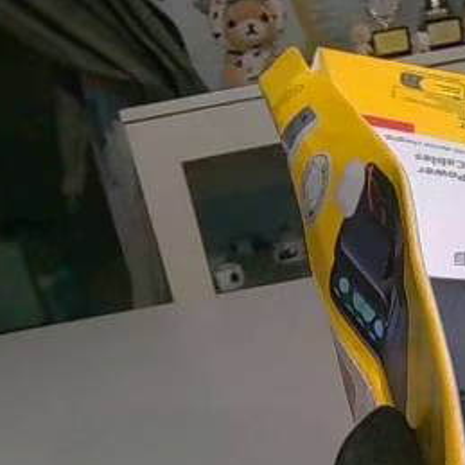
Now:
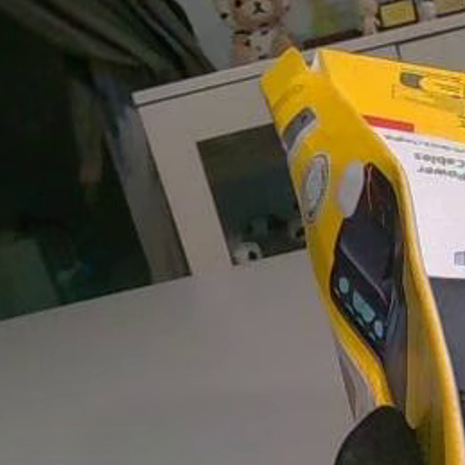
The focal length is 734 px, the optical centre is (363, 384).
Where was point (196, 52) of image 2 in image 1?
[188, 70]
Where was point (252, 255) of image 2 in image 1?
[234, 277]
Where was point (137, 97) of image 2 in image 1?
[124, 115]
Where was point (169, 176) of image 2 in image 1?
[154, 195]
